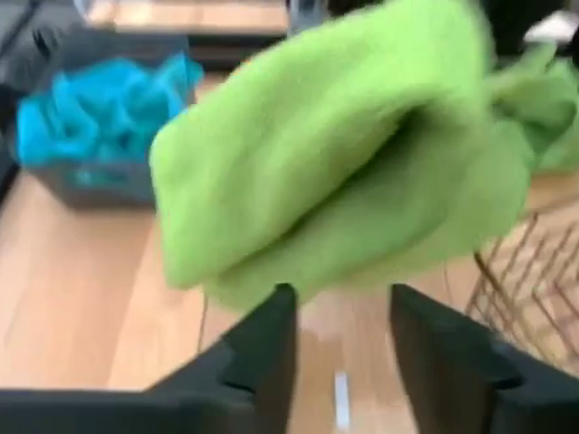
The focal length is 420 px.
Image vertical correction to aim the jaws at the towel seen at (99,116) - up
the towel seen at (99,116) left or right of hand - left
the towel seen at (99,116) approach depth from fingertips - 0.32 m
